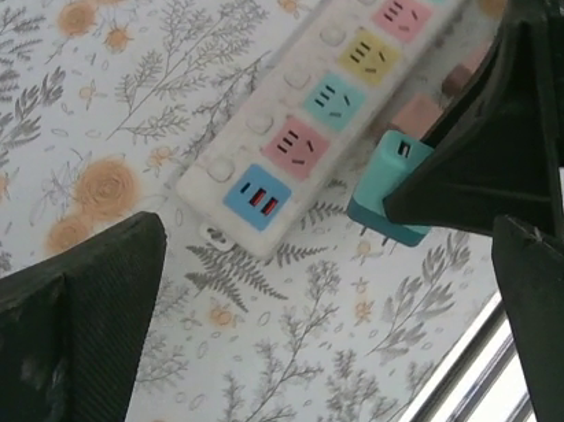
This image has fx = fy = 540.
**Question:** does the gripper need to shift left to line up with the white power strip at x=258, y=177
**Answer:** Yes

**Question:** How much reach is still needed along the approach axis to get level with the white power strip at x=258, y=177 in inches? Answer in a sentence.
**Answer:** Projected onto the approach axis, the distance from the fingertips to the white power strip at x=258, y=177 comes to 5.5 inches.

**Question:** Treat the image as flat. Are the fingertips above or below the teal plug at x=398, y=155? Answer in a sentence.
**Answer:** In the image, the fingertips are below the teal plug at x=398, y=155.

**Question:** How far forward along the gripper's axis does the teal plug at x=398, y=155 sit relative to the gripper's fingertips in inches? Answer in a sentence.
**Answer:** The approach-axis offset between the TCP and the teal plug at x=398, y=155 is 3.2 inches.

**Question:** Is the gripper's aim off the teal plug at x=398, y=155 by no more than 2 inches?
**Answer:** No

